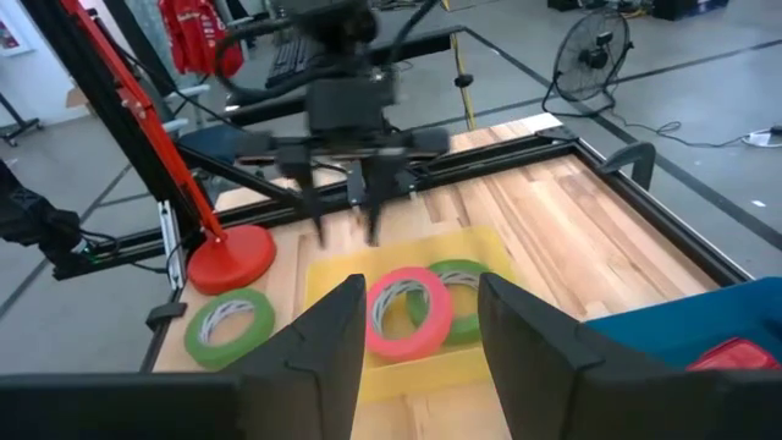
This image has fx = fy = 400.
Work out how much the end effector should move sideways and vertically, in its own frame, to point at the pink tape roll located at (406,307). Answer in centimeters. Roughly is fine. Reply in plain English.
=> The sideways and vertical offset from the gripper's axis to the pink tape roll located at (406,307) is 1 centimeter to the right and 23 centimeters down.
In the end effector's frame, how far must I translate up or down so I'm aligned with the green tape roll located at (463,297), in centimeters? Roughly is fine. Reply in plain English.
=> The TCP, moving up or down in the gripper's own frame to center on the green tape roll located at (463,297), needs to go 22 centimeters down.
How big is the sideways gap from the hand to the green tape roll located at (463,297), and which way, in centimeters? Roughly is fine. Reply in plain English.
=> With respect to the gripper tips, the lateral displacement of the green tape roll located at (463,297) is 9 centimeters to the right.
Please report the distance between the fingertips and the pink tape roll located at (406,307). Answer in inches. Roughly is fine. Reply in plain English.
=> Straight-line range from the fingertips to the pink tape roll located at (406,307): 17 inches.
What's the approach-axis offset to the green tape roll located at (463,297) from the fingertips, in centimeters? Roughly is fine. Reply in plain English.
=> The fingertips would come level with the green tape roll located at (463,297) after a forward move of 36 centimeters.
